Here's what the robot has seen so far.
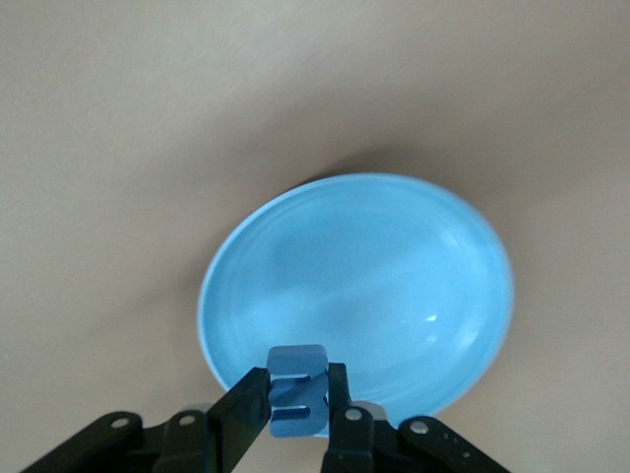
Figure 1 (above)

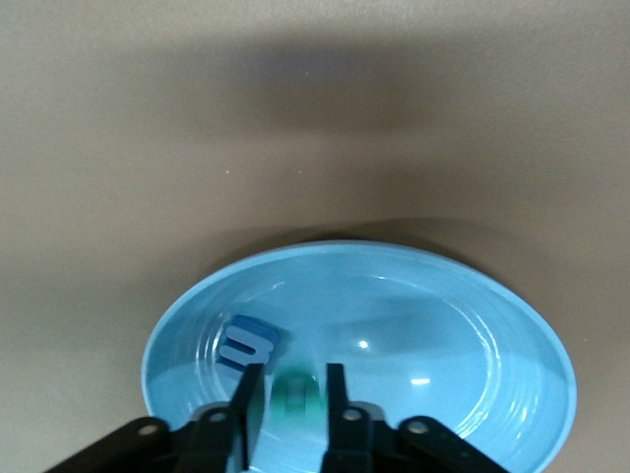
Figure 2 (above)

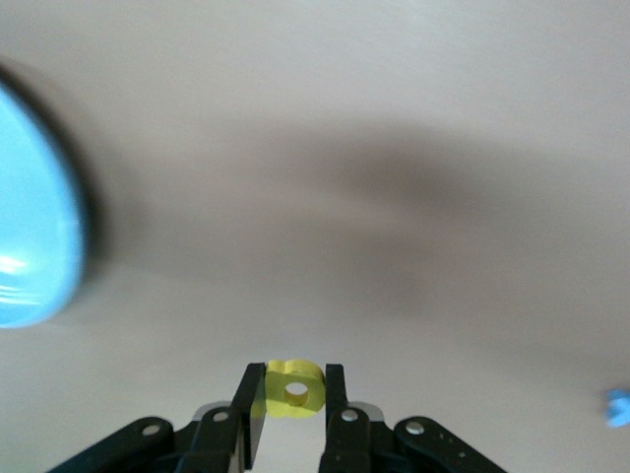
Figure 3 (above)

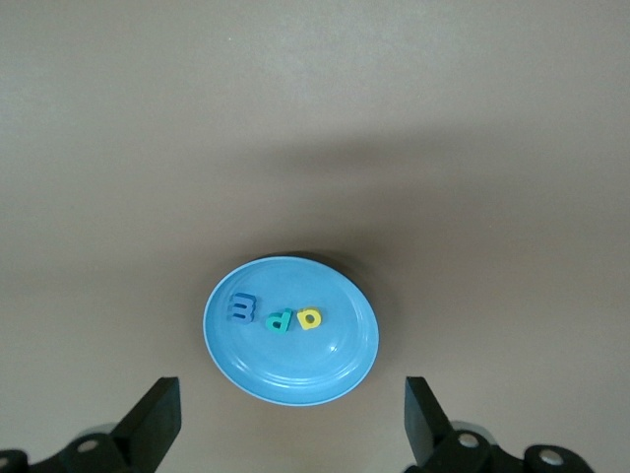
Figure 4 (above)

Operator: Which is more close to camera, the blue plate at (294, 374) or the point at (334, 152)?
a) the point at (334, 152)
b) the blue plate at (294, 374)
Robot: a
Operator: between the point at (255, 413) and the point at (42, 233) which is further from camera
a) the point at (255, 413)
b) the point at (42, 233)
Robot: a
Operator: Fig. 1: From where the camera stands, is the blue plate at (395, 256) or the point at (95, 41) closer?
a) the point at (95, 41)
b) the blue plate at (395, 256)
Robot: a
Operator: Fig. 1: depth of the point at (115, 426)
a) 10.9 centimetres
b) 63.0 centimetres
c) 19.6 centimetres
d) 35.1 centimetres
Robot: a
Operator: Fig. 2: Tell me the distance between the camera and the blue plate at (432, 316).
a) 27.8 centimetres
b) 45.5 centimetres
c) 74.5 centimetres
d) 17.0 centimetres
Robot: d
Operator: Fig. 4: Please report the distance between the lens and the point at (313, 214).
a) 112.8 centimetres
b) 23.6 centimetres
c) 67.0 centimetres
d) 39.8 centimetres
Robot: d
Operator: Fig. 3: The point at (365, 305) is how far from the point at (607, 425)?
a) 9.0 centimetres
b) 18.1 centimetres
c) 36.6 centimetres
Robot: b
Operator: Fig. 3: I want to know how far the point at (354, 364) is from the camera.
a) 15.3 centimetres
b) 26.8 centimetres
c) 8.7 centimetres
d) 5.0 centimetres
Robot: b
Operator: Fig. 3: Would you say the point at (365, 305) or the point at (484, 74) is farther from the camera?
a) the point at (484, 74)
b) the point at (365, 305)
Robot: b
